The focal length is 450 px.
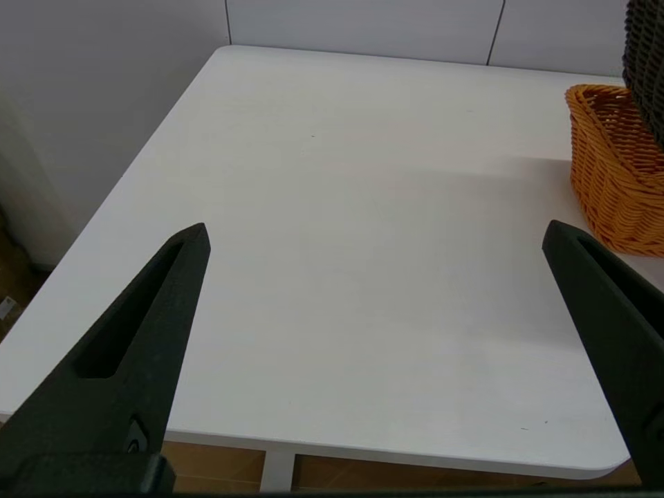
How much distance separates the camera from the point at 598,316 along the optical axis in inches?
3.70

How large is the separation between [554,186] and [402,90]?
246 mm

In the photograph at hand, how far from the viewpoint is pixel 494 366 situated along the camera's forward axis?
0.31m

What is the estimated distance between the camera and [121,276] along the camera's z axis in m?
0.35

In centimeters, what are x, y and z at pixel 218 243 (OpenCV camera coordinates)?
(-9.6, -0.5, 38.6)

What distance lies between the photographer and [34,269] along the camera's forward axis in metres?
1.10

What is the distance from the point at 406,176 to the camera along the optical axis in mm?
469

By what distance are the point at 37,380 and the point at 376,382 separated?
22.0cm

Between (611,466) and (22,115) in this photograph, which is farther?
(22,115)

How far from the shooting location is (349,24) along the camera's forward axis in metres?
0.65

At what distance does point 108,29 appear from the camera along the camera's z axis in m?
0.68

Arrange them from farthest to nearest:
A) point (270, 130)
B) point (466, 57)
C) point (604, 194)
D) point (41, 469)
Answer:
point (466, 57) → point (270, 130) → point (604, 194) → point (41, 469)

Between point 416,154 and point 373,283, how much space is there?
203 millimetres

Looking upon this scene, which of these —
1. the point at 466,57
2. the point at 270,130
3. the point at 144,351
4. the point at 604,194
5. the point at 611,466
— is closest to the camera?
the point at 144,351

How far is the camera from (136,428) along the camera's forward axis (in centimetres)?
7.4

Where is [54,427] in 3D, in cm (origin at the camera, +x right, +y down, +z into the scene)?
(-3.9, 2.5, 6.4)

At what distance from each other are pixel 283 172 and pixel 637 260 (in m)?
0.34

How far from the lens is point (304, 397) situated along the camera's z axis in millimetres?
289

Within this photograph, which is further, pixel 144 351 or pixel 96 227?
pixel 96 227

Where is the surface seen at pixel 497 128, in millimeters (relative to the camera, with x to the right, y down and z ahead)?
(208, -151, 552)

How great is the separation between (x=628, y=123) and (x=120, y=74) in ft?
2.39

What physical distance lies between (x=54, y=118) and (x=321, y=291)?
27.91 inches
